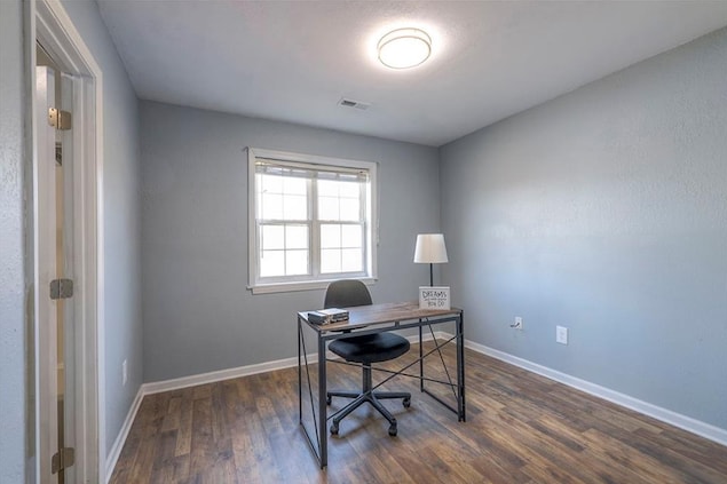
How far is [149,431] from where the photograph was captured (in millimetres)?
2120

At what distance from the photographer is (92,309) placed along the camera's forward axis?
1.55 metres

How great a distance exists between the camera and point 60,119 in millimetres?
1510

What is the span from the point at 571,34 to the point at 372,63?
1.23 metres

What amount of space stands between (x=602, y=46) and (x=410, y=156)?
218 centimetres

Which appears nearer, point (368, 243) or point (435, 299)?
point (435, 299)

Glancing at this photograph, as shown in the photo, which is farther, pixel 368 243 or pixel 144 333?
pixel 368 243

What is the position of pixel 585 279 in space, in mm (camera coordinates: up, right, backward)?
(-308, 1813, -2629)

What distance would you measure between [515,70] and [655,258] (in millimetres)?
1642

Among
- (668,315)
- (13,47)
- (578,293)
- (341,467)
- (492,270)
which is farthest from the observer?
(492,270)

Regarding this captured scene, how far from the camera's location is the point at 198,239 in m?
2.91

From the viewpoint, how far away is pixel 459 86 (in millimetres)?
2591

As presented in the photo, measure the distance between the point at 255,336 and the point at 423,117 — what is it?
2707mm

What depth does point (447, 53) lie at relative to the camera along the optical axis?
212 cm

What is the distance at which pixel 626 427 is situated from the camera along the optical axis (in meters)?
2.11

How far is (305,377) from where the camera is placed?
3.02 metres

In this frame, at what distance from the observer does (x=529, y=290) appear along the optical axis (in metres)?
3.08

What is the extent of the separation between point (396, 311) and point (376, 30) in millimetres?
1765

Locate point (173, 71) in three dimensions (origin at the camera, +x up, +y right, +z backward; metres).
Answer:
(1.22, -1.36, -2.31)

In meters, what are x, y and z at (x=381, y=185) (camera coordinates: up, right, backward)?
(0.66, 0.22, -3.82)

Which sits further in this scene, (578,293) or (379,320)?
(578,293)

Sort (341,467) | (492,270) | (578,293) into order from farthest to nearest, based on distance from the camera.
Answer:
(492,270) > (578,293) > (341,467)

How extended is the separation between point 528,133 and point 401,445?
285cm
